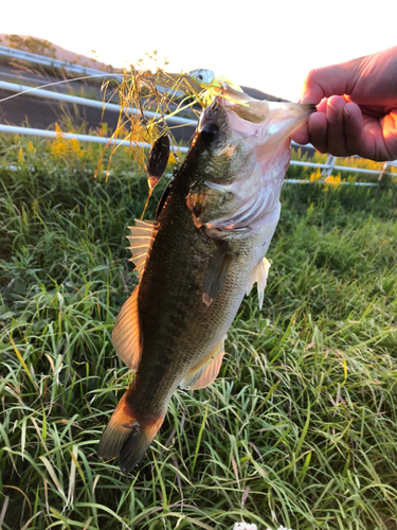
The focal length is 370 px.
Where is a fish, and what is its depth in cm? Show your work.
Position in the image: (199, 260)
Edge pixels: (120, 463), (263, 101)
Size in the image = √((263 - 120)² + (463 - 101)²) = 389 px
Physical size ≈ 35.2 cm
Depth = focal length · physical size / size in the image = 370 · 35.2 / 389 = 33.5 cm
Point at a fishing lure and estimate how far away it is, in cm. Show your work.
Position in the image: (213, 85)
Edge pixels: (190, 72), (247, 104)
Size in the image = √((247 - 190)² + (104 - 72)²) = 65 px
Physical size ≈ 5.2 cm
Depth = focal length · physical size / size in the image = 370 · 5.2 / 65 = 29.6 cm
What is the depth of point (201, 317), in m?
0.349
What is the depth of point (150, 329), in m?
0.358
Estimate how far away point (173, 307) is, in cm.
34.7
